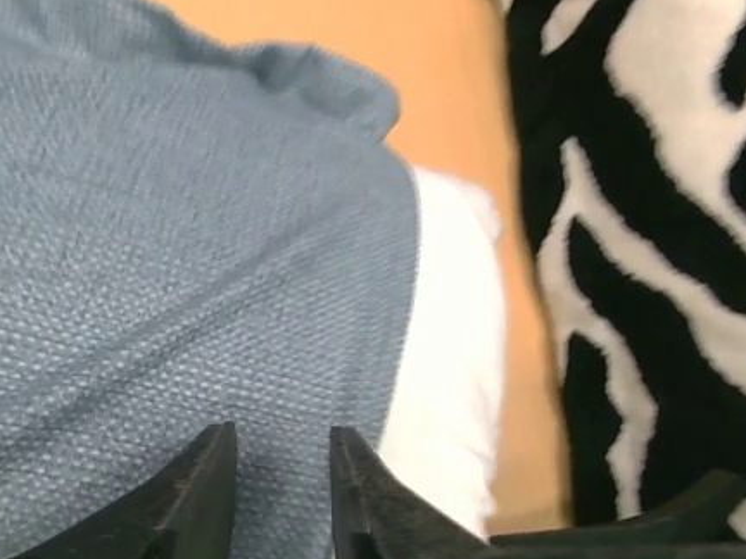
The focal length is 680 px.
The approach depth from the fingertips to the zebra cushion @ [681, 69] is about 30.7 centimeters.
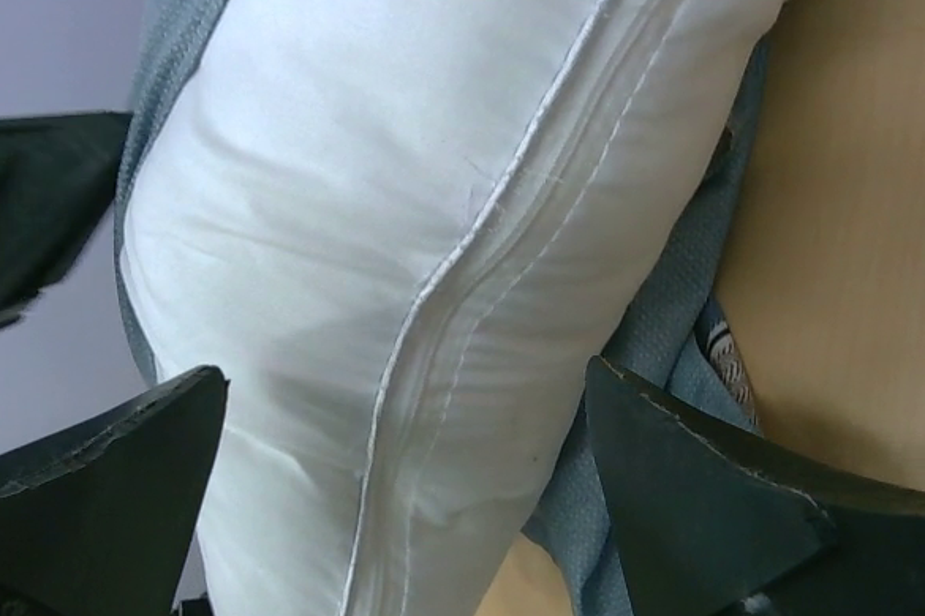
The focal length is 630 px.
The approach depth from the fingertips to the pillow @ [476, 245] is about 2.5 centimeters.
